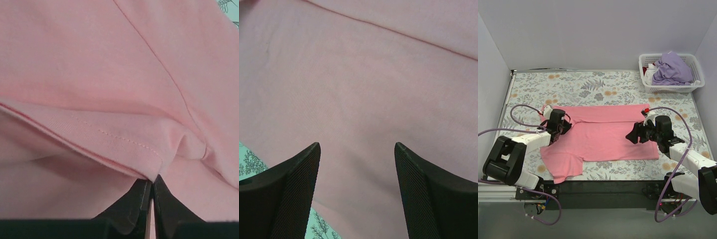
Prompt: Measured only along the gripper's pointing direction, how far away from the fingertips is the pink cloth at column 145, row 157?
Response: 1.1 cm.

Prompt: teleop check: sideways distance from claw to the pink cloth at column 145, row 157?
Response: 0.3 cm to the left.

